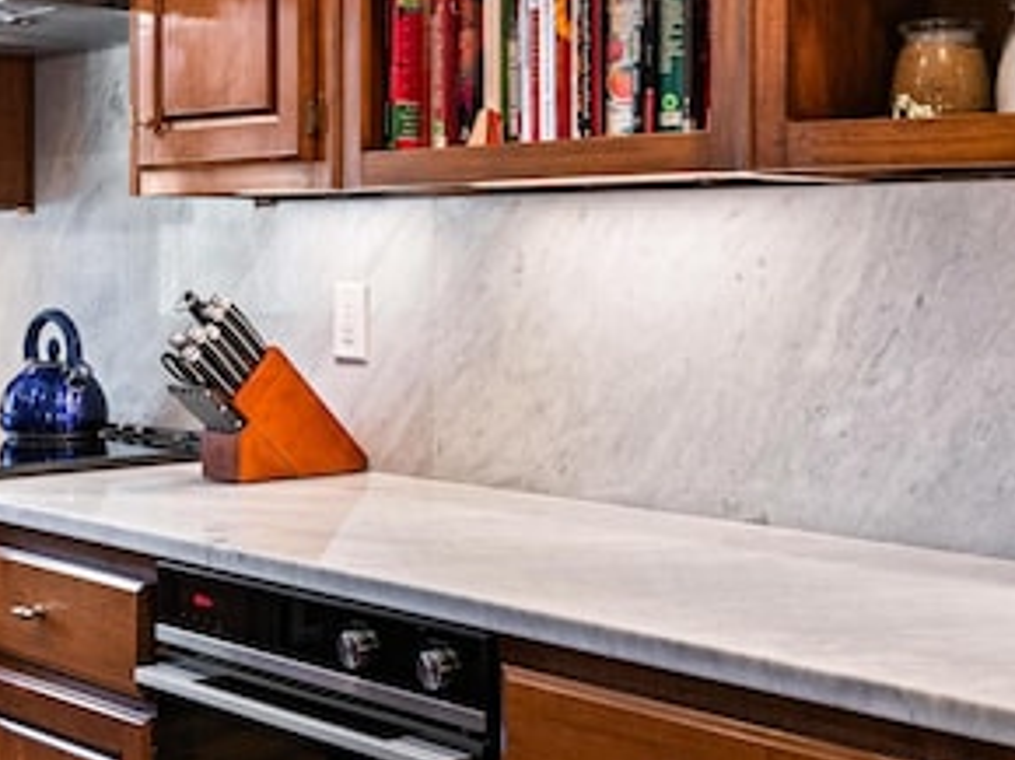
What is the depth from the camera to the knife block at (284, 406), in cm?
288.3
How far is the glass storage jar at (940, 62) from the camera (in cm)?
202.9
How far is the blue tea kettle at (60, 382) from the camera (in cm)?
324.4
